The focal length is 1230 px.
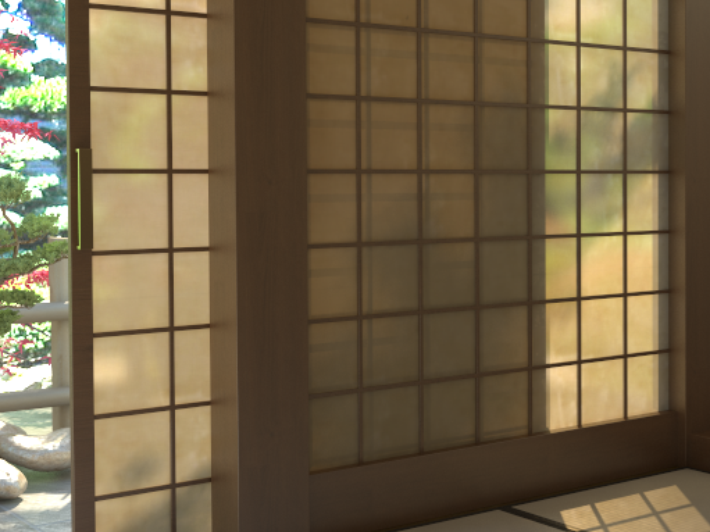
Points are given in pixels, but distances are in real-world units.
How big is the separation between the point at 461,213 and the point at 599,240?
0.70m

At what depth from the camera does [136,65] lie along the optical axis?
3894 millimetres

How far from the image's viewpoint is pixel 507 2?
4532 millimetres

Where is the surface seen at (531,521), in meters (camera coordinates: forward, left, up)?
(4.29, -0.61, -0.89)

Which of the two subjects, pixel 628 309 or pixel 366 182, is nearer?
pixel 366 182

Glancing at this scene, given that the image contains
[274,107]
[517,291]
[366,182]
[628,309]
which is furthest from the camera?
[628,309]

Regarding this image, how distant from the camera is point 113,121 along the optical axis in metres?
3.87

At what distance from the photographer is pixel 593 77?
479cm

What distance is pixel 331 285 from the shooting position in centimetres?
419

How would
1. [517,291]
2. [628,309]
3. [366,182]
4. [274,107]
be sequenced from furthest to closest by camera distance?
[628,309]
[517,291]
[366,182]
[274,107]

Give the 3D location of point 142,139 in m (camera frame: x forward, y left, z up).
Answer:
(3.92, 0.66, 0.40)

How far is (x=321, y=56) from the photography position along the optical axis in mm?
4119

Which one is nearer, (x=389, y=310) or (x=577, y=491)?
(x=389, y=310)

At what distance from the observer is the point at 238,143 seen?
12.7 feet

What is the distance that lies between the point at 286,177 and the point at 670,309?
1.95 meters

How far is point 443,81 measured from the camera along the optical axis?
4.39 m

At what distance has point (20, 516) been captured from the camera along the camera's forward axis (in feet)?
16.4

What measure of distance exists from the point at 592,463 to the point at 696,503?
0.49m

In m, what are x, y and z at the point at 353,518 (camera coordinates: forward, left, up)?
(4.22, 0.00, -0.85)

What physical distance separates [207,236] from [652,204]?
1946 millimetres

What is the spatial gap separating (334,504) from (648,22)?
2.32m

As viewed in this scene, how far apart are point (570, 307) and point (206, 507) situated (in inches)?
63.0
